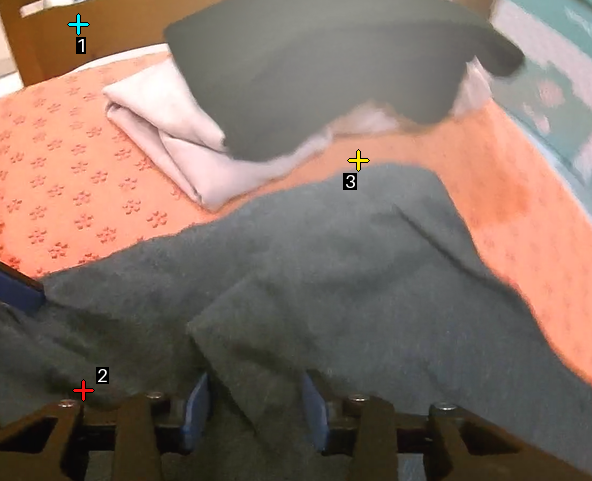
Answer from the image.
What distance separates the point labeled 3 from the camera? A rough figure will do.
That's 26 cm.
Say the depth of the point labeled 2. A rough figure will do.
14 cm.
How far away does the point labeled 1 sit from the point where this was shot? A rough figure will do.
That's 40 cm.
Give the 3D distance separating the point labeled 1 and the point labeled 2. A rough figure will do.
About 47 cm apart.
